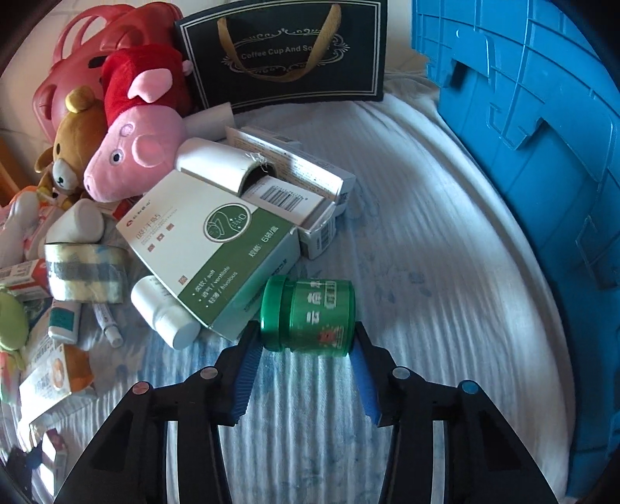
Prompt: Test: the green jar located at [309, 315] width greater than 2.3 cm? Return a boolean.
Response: true

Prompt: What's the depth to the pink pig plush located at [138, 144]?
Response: Estimated at 14.1 cm.

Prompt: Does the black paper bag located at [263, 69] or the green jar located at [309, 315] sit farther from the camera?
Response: The black paper bag is the farther one.

